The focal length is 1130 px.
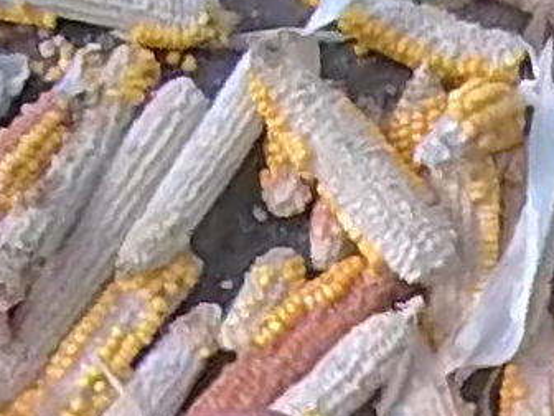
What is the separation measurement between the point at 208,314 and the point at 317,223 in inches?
2.86

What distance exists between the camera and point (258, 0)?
2.175 ft

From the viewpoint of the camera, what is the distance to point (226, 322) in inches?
22.49

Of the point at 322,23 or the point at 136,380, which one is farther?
the point at 322,23

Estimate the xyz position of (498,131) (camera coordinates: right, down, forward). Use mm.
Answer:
(107, -37, 541)

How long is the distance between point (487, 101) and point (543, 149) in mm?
49

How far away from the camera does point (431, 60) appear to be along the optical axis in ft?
2.001

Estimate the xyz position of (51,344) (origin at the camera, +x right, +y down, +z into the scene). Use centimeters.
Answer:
(-11.3, 6.8, 57.0)

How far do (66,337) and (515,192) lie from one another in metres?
0.239

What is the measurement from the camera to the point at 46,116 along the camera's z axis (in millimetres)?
612

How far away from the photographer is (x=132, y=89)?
614mm

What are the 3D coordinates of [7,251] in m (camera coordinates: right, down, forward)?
(-0.129, 0.021, 0.544)

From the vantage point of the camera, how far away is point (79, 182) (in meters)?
0.582

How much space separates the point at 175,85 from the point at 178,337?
13.7 centimetres

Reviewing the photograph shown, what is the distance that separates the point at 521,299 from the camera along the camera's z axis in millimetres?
539

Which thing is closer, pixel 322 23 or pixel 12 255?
pixel 12 255

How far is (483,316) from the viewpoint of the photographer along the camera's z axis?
1.750 ft

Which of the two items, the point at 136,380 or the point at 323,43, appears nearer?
the point at 136,380

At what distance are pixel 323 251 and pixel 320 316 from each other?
4.4 cm

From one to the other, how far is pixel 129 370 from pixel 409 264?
14.9 cm

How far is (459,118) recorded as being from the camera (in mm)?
530
